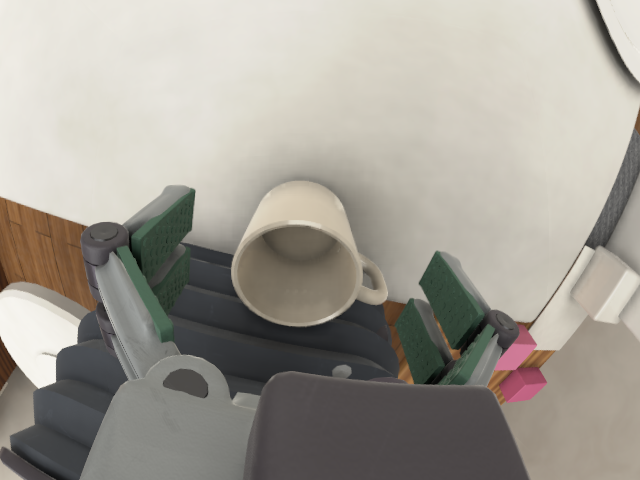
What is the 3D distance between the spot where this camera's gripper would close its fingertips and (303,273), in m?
0.118

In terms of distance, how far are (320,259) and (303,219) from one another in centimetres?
10.4

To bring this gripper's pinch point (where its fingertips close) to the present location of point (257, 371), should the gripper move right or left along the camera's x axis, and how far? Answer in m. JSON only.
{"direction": "left", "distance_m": 0.035}

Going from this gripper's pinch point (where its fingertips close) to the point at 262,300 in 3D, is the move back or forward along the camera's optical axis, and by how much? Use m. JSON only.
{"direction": "forward", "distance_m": 0.070}

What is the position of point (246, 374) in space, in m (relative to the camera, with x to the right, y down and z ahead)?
(-0.048, 0.087, 0.171)

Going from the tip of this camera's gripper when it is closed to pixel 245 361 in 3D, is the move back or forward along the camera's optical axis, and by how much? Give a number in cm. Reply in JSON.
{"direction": "forward", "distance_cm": 3.9}

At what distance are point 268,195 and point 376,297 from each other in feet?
0.372

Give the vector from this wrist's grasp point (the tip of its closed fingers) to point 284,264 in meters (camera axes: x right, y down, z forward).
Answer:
(-0.026, 0.009, 0.122)

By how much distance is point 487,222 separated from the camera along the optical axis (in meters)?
0.261

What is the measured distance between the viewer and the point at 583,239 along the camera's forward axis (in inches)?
10.83

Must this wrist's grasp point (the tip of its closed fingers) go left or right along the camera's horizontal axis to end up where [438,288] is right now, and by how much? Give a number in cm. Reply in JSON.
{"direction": "right", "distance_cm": 5.9}

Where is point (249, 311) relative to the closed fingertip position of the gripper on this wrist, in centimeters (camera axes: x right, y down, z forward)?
(-4.7, 4.1, 7.5)

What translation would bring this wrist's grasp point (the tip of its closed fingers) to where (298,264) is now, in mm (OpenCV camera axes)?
(-14, 10, 128)

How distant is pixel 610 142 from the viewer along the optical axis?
0.211 metres

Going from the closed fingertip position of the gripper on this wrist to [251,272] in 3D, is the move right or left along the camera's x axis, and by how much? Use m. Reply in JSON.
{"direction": "left", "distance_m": 0.045}

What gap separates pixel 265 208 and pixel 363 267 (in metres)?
0.101

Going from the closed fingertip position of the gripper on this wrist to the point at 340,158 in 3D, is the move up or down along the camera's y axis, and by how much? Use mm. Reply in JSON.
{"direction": "up", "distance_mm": 79}

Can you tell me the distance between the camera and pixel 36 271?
118.3cm

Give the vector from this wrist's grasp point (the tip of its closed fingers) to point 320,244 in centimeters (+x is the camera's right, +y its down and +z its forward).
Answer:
(0.6, -0.9, 12.6)

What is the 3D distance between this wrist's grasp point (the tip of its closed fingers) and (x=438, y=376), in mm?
78
